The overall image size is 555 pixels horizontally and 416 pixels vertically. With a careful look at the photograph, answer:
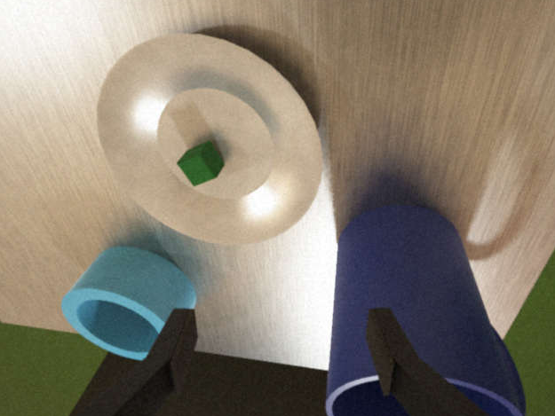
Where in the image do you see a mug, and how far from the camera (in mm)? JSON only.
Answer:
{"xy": [428, 308], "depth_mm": 158}

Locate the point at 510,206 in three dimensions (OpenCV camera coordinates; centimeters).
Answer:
(14.2, -0.1, 20.8)

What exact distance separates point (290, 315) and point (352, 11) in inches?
9.82

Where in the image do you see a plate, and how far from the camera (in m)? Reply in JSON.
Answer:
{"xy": [224, 110], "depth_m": 0.201}

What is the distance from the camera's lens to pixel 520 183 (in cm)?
19.8

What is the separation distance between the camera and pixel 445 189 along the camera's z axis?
210mm

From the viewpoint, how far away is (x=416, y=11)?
0.157 meters

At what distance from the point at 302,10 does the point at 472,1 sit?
0.250ft

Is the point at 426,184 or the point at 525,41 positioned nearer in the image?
the point at 525,41

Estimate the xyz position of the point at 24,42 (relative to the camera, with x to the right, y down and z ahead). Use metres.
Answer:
(-0.151, -0.099, 0.202)

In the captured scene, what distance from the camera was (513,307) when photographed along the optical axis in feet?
0.848

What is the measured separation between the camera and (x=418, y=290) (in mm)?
167

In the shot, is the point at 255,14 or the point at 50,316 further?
the point at 50,316

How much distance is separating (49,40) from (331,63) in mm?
165

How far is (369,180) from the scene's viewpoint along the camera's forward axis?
0.707 feet

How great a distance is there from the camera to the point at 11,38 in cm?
20.3

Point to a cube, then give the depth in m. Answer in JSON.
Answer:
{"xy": [201, 163], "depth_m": 0.204}

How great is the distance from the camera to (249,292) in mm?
308

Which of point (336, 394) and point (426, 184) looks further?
point (426, 184)

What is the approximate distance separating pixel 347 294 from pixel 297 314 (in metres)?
0.136
